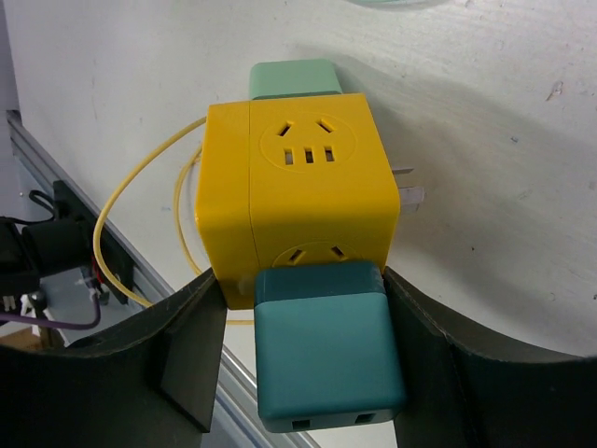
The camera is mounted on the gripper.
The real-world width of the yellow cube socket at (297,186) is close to 6 cm.
